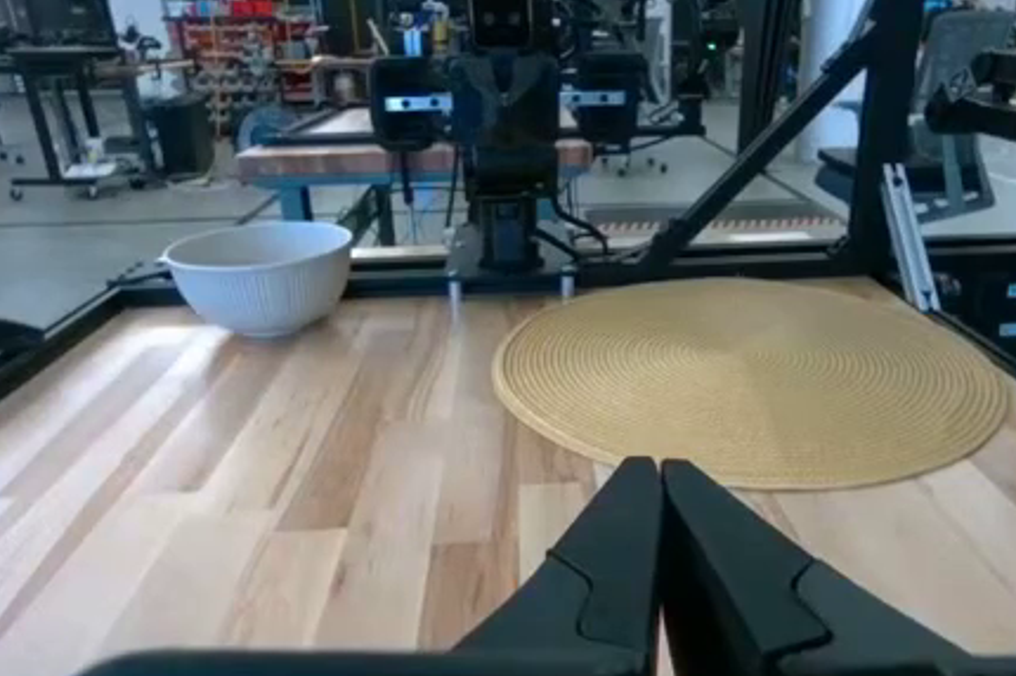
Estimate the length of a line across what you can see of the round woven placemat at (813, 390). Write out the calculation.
True size ≈ 36.7 cm
Edges: (498, 354), (1002, 413)
Size in the image = √((1002 - 498)² + (413 - 354)²) = 507 px
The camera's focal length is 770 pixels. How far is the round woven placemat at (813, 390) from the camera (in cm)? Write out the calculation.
Distance from the camera = focal length × true size / size in the image = 770 × 36.7 / 507 = 55.7 cm
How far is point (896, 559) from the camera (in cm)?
37.6
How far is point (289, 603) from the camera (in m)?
0.35
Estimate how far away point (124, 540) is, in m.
0.40
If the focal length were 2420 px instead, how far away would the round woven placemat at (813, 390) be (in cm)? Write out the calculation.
Distance from the camera = focal length × true size / size in the image = 2420 × 36.7 / 507 = 175.2 cm
